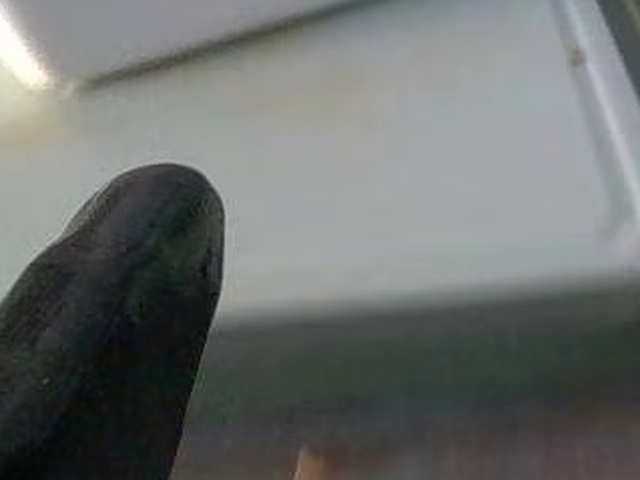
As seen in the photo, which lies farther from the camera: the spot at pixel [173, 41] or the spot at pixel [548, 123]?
The spot at pixel [173, 41]

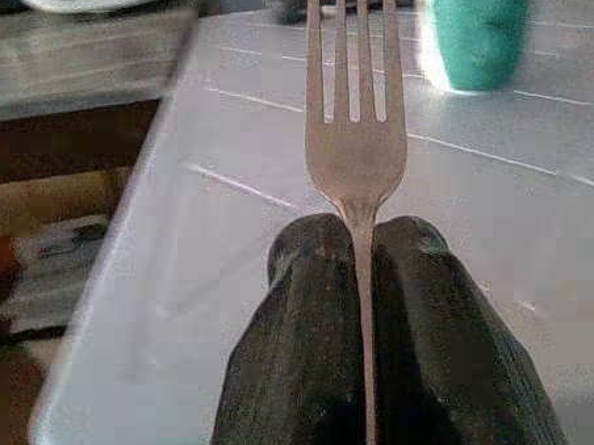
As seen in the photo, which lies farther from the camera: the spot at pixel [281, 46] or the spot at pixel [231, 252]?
The spot at pixel [281, 46]

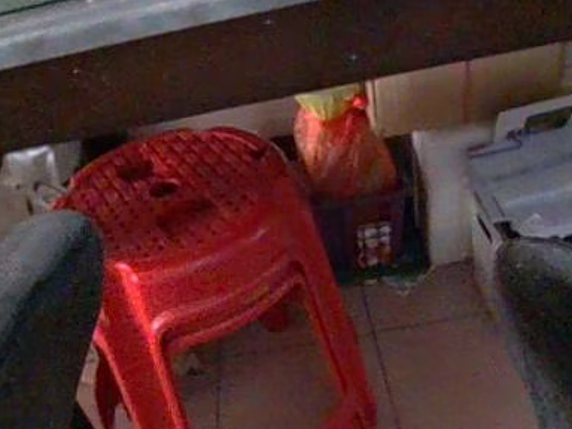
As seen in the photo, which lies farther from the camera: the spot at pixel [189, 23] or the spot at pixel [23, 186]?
The spot at pixel [23, 186]

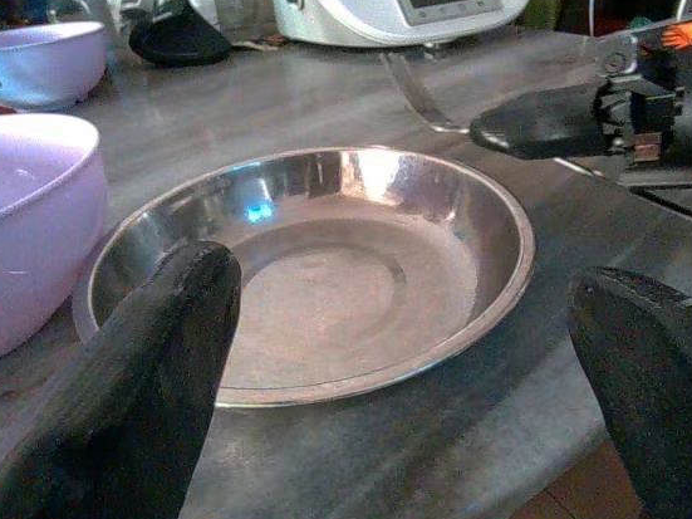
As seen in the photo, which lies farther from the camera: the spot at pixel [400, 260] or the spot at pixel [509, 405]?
The spot at pixel [400, 260]

